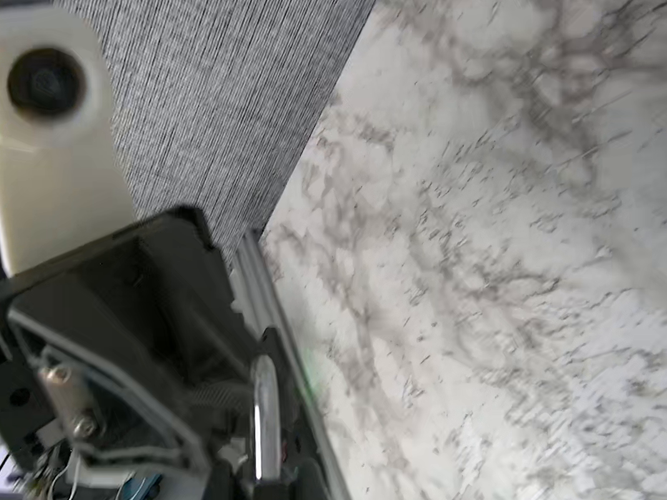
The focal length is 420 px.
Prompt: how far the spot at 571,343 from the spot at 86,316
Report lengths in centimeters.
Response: 25.1 cm

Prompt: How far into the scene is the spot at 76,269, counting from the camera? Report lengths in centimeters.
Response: 12.6 cm

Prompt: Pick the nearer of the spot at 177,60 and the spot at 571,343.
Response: the spot at 571,343

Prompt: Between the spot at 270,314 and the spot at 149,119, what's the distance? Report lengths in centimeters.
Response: 30.9 cm

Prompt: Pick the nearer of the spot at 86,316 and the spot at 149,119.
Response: the spot at 86,316

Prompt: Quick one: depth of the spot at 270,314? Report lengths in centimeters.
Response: 55.3 cm

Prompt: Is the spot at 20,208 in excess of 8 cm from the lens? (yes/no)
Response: yes

